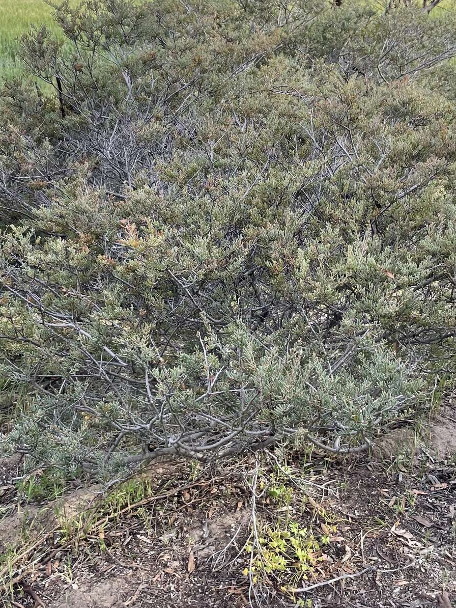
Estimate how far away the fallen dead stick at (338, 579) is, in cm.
225.8
